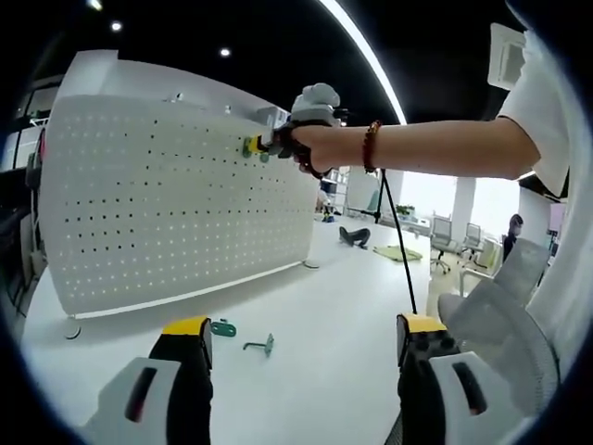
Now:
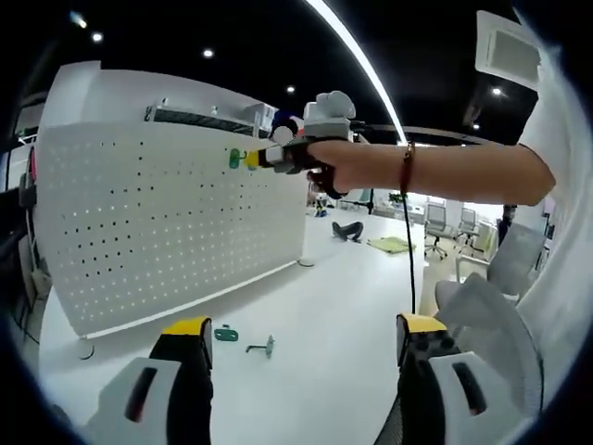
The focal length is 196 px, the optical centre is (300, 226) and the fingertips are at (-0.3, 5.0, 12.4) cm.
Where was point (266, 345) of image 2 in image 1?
[266, 343]
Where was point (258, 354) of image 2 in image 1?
[256, 352]
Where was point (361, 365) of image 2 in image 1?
[364, 371]
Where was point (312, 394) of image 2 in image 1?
[312, 399]
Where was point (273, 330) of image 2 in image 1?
[273, 329]
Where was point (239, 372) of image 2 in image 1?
[237, 369]
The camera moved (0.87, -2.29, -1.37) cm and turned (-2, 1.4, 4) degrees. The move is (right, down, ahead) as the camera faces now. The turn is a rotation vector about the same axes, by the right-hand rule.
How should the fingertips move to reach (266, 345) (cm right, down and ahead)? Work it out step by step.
Match in image 1: (266, 343)
Lens distortion: too large to triangulate
Estimated depth ≈ 29.6 cm
Right of the camera ≈ -5.9 cm
Down from the camera ≈ 20.7 cm
Offset = (right, down, depth) − fingertips = (-5.9, 20.7, 29.6) − (-0.3, 5.0, 12.4) = (-5.6, 15.7, 17.2) cm
Between the fingers? no
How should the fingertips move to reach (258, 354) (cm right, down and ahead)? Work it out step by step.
Match in image 1: (256, 352)
Lens distortion: too large to triangulate
Estimated depth ≈ 27.1 cm
Right of the camera ≈ -7.1 cm
Down from the camera ≈ 21.2 cm
Offset = (right, down, depth) − fingertips = (-7.1, 21.2, 27.1) − (-0.3, 5.0, 12.4) = (-6.8, 16.2, 14.7) cm
Between the fingers? no
